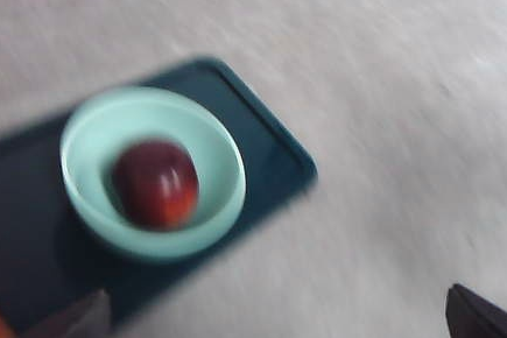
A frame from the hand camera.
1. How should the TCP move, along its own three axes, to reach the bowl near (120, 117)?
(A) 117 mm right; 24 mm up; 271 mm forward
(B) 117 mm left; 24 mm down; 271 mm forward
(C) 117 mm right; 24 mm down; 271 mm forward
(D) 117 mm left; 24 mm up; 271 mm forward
B
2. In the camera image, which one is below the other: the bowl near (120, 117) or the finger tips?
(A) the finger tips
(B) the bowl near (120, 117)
A
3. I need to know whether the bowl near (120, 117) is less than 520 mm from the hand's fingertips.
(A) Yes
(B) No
A
